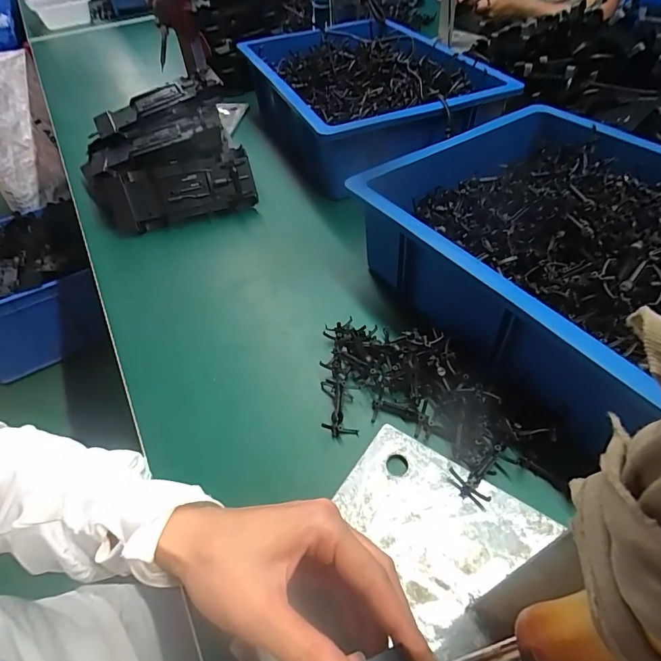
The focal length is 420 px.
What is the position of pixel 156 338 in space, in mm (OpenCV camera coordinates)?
(-193, 9, 461)

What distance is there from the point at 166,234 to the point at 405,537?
502 millimetres

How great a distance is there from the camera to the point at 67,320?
1.403 metres

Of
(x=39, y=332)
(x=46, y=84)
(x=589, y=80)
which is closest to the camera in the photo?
(x=589, y=80)

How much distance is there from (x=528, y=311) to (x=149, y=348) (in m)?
0.373

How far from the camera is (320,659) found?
0.639 feet

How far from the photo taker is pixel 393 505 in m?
0.322

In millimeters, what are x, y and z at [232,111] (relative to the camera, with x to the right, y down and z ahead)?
(-207, -462, 877)

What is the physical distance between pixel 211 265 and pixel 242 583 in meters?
0.420

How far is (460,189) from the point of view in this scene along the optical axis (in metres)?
0.488

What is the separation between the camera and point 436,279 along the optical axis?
409 millimetres

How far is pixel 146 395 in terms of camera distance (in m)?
0.407

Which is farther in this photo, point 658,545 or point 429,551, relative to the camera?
point 429,551

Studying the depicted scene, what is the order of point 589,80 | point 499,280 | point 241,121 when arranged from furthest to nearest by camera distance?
point 241,121 → point 589,80 → point 499,280

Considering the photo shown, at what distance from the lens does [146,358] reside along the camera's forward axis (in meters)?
0.439

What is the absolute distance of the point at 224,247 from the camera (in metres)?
0.578

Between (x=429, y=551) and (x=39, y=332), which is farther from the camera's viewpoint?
(x=39, y=332)

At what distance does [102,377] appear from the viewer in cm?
157.8

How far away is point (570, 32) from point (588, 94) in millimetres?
134

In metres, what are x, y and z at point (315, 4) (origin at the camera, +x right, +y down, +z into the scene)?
(-0.035, -0.790, 1.009)

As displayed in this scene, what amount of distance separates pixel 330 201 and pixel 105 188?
12.41 inches

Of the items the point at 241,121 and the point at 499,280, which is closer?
the point at 499,280

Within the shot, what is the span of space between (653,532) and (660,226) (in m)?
0.370
